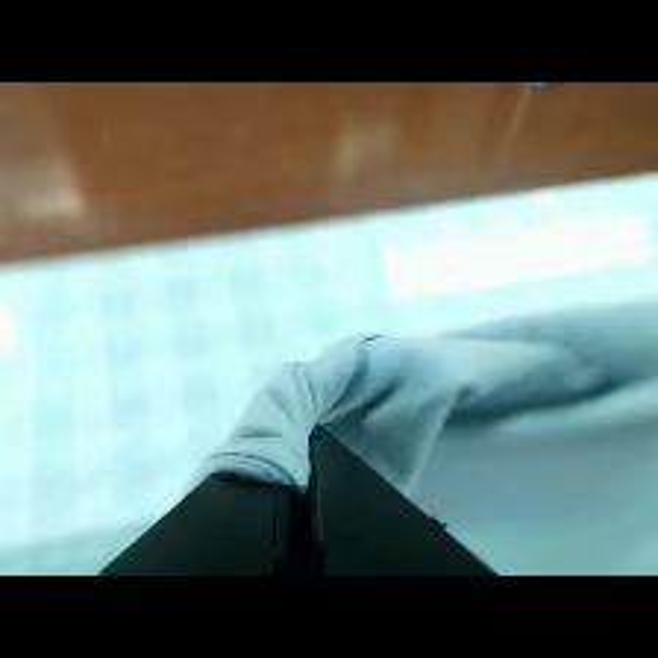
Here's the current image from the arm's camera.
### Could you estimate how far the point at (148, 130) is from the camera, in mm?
1011 mm

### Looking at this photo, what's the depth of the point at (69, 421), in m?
0.747 m

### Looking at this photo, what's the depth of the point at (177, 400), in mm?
762 mm

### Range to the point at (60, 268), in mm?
864 mm

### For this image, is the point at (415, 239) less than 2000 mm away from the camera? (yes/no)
yes

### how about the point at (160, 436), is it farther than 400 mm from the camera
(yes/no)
yes

